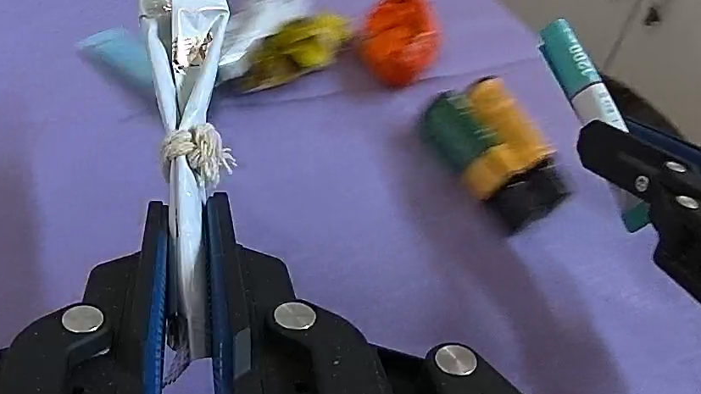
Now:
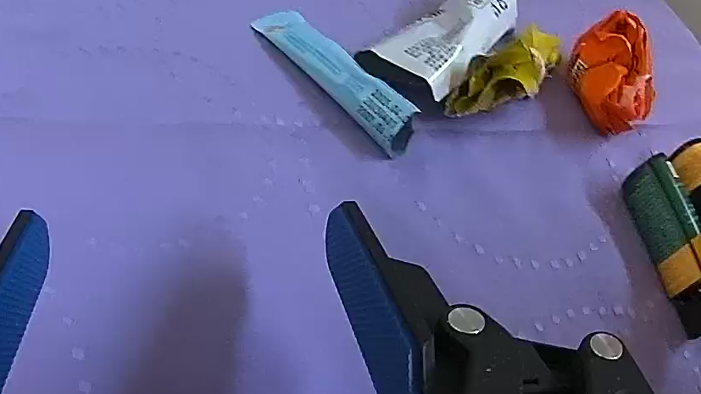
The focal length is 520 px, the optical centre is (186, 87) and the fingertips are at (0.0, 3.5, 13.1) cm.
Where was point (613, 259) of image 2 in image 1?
[414, 182]
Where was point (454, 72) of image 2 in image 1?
[249, 56]
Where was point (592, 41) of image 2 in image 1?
[379, 15]
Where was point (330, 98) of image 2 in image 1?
[140, 93]
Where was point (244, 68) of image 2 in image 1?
[72, 78]
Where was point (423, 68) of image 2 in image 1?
[220, 56]
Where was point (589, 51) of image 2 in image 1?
[376, 22]
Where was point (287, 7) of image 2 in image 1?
[110, 25]
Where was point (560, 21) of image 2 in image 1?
[358, 4]
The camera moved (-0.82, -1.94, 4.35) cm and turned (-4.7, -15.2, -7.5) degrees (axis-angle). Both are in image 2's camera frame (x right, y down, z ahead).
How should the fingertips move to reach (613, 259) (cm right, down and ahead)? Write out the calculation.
Match in image 1: (414, 182)
Lens distortion: too large to triangulate
Depth by eye ≈ 12.8 cm
Right of the camera ≈ 14.9 cm
Down from the camera ≈ 6.0 cm
From the fingertips = (right, down, depth) - fingertips = (14.9, 6.0, 12.8) - (0.0, 3.5, 13.1) = (14.9, 2.5, -0.3) cm
Is that point where the fingertips would close? no
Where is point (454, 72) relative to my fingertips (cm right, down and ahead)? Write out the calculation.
Match in image 1: (249, 56)
Lens distortion: too large to triangulate
Depth by eye ≈ 16.5 cm
Right of the camera ≈ 9.4 cm
Down from the camera ≈ -0.5 cm
From the fingertips = (right, down, depth) - fingertips = (9.4, -0.5, 16.5) - (0.0, 3.5, 13.1) = (9.4, -4.0, 3.4) cm
Is that point where the fingertips would close? no
